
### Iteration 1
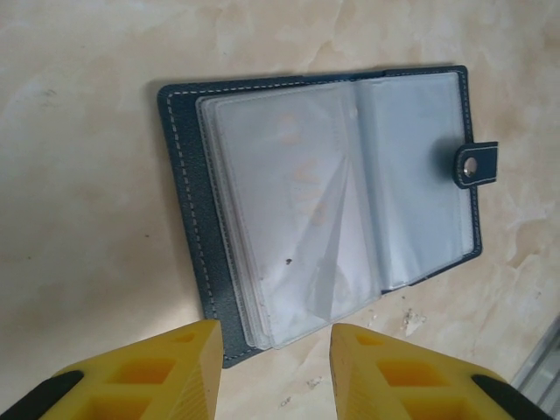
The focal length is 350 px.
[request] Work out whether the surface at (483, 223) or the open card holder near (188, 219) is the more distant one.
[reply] surface at (483, 223)
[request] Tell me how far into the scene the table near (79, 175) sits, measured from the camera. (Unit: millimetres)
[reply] 110

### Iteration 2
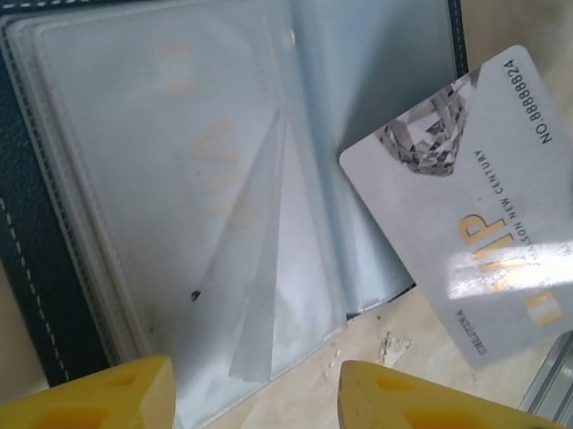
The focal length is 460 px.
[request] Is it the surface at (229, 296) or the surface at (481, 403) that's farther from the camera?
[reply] surface at (229, 296)
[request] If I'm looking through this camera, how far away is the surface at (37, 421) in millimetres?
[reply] 65
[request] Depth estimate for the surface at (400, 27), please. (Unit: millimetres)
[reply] 141

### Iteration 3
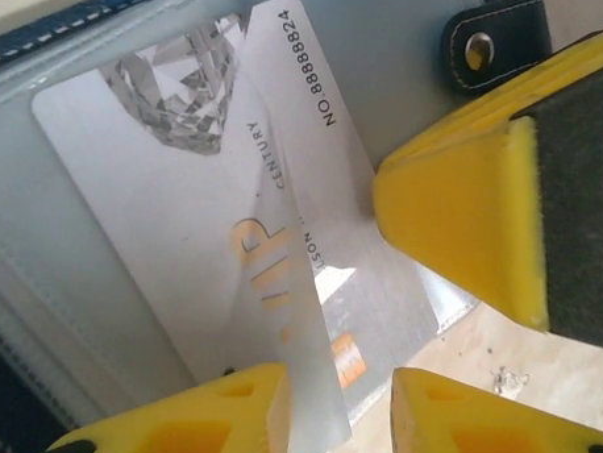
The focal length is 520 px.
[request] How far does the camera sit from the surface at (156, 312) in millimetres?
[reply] 106
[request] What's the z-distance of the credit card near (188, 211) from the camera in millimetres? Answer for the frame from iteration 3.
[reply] 106

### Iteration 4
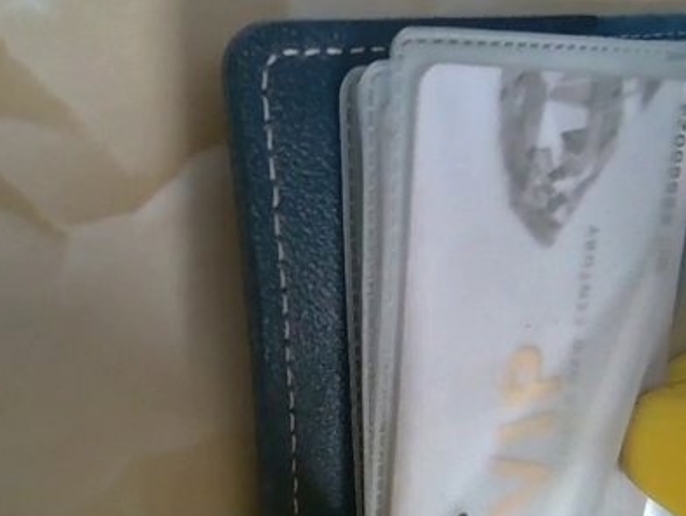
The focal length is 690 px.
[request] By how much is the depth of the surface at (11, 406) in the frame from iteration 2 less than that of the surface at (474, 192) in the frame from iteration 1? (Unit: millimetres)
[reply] 121
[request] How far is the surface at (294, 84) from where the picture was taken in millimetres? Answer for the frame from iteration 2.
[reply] 118
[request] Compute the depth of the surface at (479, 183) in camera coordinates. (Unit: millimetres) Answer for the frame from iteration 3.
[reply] 82
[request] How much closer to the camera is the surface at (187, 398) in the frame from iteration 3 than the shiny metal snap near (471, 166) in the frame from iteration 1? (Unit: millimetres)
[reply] 87
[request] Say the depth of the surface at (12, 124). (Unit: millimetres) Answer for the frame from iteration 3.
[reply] 93
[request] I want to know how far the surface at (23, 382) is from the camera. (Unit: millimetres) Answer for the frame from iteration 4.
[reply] 69
